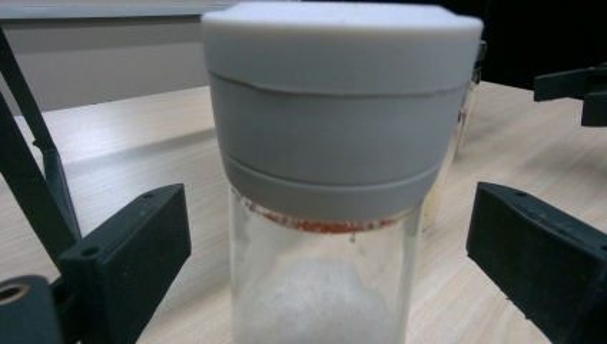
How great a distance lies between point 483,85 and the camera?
575 mm

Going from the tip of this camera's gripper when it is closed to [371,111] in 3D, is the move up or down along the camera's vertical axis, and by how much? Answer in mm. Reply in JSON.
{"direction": "up", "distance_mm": 16}

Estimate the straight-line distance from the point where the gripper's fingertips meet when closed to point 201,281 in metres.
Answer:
0.11

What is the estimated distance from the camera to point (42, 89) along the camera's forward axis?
1291 mm

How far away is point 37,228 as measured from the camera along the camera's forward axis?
15.3cm

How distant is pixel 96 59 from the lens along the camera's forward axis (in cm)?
135.2

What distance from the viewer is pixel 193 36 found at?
1.54 metres

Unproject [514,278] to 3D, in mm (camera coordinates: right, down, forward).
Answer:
(52, 26, 75)

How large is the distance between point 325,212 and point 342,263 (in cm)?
1.4

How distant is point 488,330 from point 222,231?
0.532 ft

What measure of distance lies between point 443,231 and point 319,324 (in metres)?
0.17

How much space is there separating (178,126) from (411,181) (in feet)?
1.19

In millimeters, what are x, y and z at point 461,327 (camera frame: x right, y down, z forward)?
(79, 77, 152)

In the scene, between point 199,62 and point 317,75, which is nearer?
point 317,75

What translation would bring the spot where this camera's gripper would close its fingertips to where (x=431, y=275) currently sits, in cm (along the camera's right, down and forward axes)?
(6.5, 5.4, 6.8)

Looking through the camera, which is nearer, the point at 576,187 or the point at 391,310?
the point at 391,310

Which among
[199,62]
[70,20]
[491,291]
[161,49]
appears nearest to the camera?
[491,291]

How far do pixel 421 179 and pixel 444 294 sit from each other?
137 millimetres

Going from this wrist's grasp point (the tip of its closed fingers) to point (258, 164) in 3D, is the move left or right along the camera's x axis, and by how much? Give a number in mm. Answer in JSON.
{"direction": "left", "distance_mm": 19}

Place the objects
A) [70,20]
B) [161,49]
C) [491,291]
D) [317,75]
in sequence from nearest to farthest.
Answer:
[317,75]
[491,291]
[70,20]
[161,49]

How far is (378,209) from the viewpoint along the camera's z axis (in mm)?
61

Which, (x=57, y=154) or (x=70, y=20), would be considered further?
(x=70, y=20)

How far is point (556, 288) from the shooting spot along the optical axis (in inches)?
2.52

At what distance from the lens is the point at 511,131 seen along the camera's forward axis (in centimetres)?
38.1

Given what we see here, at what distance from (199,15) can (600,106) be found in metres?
1.66

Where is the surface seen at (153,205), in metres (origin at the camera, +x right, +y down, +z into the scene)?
(-0.037, 0.008, 0.076)

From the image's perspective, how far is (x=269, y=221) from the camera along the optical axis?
0.220 feet
